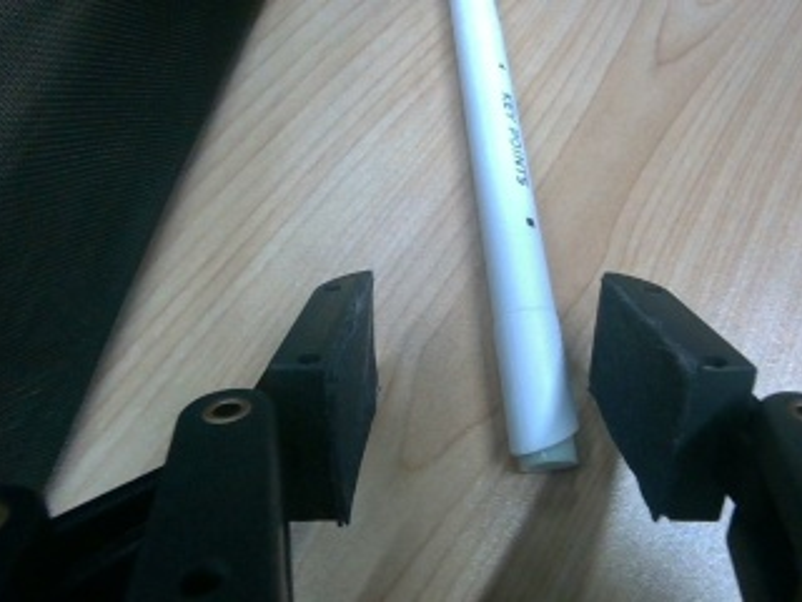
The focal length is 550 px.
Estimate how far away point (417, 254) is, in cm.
12.3
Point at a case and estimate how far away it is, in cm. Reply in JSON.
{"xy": [28, 189], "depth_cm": 9.2}
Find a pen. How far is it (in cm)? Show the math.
Pixel: (517, 252)
Opposite edges: (483, 238), (540, 229)
Size in pixels = sqrt((540 - 483)^2 + (238 - 229)^2) = 58 px
Real size ≈ 1.2 cm
Distance = focal length * real size / size in pixels = 550 * 1.2 / 58 = 11.4 cm
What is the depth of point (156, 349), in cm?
11.3
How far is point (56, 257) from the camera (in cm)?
9.9
